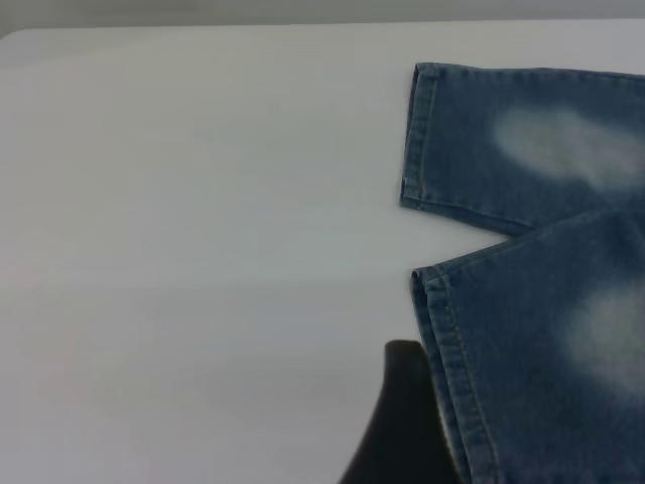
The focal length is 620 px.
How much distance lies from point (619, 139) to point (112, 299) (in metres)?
0.481

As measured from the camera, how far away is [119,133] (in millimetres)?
598

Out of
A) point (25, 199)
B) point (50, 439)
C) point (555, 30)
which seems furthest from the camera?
point (555, 30)

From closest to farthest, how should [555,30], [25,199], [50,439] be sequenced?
[50,439] < [25,199] < [555,30]

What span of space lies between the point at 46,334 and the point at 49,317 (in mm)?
15

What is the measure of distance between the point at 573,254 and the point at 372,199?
0.571ft

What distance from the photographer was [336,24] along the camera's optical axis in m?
0.709

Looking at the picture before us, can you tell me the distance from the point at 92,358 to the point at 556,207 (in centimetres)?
40.0

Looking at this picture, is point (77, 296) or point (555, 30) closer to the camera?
point (77, 296)

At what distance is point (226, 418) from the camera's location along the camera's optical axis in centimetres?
43.0

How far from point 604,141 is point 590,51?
147mm

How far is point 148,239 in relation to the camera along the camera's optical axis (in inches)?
20.57

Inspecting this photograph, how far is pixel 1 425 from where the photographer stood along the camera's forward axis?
0.425m

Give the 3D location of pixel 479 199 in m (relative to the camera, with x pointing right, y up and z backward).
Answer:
(0.133, 0.045, -0.549)

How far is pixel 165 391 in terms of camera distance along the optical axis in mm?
442

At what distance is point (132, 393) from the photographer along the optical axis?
44.0 cm

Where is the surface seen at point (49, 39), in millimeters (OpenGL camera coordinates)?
(-306, 230, -683)

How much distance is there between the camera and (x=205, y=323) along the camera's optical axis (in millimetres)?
475

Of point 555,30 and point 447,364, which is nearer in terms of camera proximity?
point 447,364

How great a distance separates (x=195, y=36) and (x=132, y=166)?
0.202m

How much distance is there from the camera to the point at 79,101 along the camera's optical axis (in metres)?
0.624

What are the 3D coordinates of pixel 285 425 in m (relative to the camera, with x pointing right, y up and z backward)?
(-0.030, -0.122, -0.428)

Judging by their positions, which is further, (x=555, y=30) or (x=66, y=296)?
(x=555, y=30)
